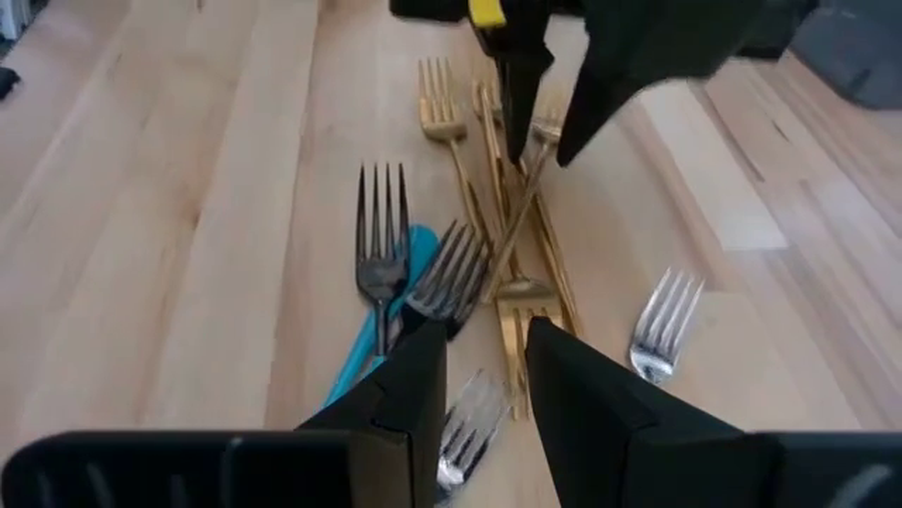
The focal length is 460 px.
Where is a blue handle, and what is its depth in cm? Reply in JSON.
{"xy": [424, 240], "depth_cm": 23.1}
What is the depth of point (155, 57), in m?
0.309
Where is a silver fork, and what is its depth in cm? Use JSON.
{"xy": [656, 346], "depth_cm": 21.0}
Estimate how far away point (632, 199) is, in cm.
26.4
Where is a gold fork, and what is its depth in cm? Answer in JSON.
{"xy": [443, 124], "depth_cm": 28.0}
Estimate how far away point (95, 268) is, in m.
0.211
